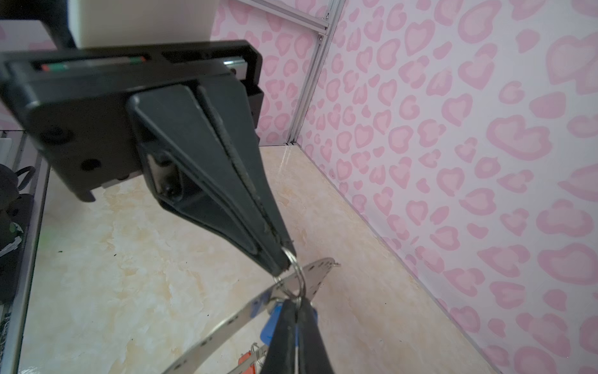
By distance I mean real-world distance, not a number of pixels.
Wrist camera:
> Measure how far the point at column 430, row 230 and the point at column 126, row 330 are from each other.
approximately 65.8 cm
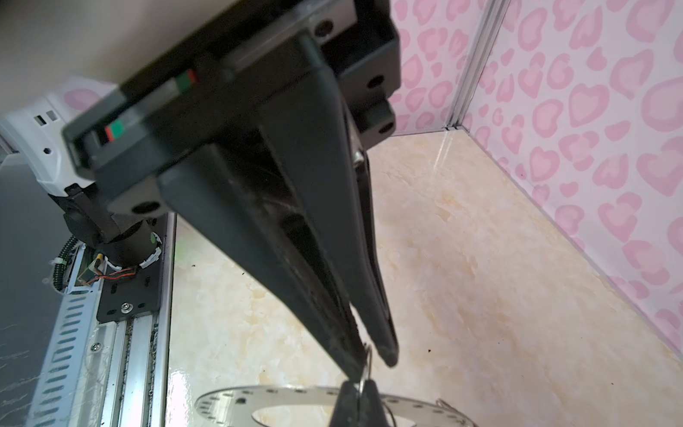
> Measure how far the point at column 244, row 260 and the point at column 659, row 339 are from each other.
approximately 65.4 cm
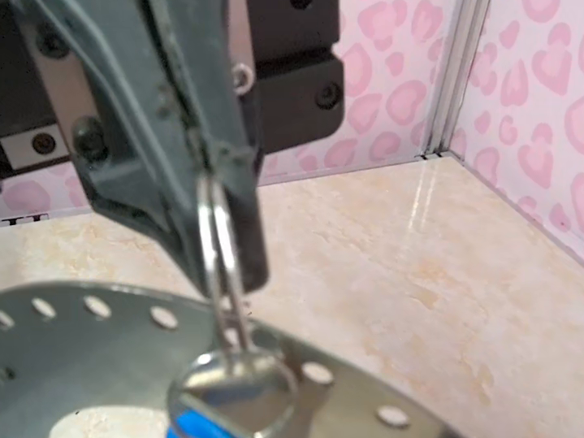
> Measure how far the point at column 38, row 10 and the point at column 43, row 249 are from each other.
approximately 60.0 cm
